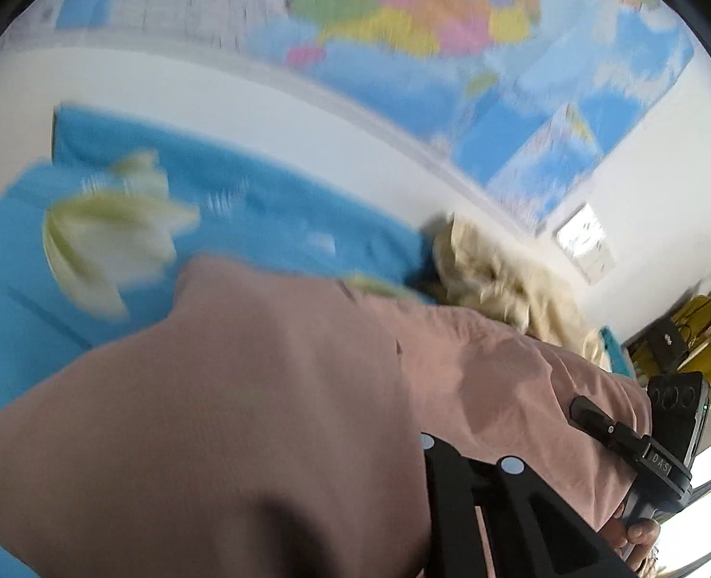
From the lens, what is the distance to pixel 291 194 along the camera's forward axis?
1.150ft

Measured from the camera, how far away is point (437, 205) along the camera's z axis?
404 millimetres

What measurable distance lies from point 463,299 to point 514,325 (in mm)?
78

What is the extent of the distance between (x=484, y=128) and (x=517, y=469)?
37.4 centimetres

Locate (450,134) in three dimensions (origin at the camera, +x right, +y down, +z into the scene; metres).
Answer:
(0.118, -0.193, 0.321)

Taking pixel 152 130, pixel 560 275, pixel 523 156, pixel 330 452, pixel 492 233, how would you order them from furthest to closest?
pixel 560 275
pixel 492 233
pixel 523 156
pixel 152 130
pixel 330 452

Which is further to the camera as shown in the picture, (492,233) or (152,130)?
(492,233)

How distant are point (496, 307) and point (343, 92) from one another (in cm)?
31.7

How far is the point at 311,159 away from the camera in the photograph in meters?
0.338

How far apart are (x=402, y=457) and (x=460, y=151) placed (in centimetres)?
37.0

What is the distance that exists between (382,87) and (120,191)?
30.4 cm

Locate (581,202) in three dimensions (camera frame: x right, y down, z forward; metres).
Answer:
(0.388, -0.157, 0.388)

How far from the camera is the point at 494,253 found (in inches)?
14.75

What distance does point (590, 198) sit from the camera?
37.6cm

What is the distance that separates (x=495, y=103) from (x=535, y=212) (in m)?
0.203

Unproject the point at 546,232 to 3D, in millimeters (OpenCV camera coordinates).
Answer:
(339, -106, 444)

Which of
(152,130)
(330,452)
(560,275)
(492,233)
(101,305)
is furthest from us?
(560,275)

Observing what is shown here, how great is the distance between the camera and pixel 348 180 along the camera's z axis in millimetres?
366

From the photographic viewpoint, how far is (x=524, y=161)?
1.129ft

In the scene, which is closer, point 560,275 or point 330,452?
point 330,452

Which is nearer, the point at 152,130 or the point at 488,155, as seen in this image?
the point at 152,130

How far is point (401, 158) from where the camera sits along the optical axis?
34.7 centimetres

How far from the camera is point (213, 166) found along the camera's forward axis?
304 millimetres
